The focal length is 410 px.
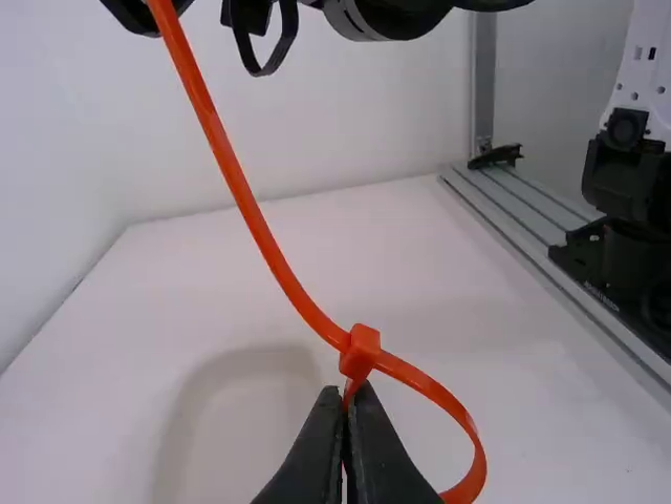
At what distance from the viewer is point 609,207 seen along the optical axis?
34.4 centimetres

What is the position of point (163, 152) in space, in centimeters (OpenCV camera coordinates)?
(-36.7, -20.8, 82.3)

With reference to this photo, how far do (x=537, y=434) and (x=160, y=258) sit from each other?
62.6cm

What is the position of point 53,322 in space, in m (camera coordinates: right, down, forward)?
(-0.412, 0.095, 0.574)

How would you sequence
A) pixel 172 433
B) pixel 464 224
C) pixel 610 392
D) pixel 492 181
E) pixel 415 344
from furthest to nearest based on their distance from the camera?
pixel 492 181, pixel 464 224, pixel 415 344, pixel 172 433, pixel 610 392

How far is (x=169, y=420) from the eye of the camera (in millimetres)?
389

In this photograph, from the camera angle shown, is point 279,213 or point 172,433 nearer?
point 172,433

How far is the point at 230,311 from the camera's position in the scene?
0.538 metres

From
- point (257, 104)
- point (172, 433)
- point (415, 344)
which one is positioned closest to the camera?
point (172, 433)

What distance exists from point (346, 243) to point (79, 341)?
1.298ft

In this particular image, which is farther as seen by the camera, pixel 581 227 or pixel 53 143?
pixel 53 143

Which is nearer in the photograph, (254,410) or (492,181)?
(254,410)

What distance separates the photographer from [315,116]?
31.97 inches

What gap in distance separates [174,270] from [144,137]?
316 mm

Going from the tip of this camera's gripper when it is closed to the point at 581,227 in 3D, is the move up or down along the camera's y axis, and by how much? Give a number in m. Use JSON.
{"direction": "up", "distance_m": 0.070}

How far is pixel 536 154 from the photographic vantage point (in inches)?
32.97

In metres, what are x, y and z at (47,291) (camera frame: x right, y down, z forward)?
(-0.450, 0.054, 0.614)

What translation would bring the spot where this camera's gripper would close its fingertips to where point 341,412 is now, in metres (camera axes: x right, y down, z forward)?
(-0.001, -0.004, -0.014)

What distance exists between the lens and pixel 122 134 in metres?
0.797

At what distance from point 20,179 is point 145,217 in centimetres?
29.3

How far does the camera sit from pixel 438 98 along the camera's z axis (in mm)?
811

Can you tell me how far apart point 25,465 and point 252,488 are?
0.224 meters

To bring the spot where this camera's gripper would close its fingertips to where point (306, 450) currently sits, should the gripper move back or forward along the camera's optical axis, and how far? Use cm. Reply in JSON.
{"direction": "back", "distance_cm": 3.1}

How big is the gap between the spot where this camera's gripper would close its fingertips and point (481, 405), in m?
0.300

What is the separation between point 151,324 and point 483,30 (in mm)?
730

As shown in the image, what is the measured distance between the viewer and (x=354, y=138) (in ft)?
2.756

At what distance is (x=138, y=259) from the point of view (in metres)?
0.719
